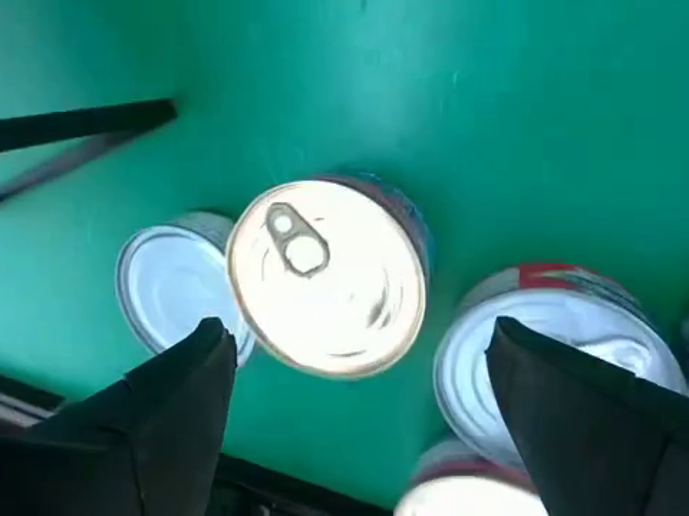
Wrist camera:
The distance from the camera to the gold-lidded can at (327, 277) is 194 mm.
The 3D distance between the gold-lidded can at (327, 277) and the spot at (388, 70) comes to 89 mm.
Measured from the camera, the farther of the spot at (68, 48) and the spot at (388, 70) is the spot at (68, 48).
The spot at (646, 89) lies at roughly 167 mm from the camera.
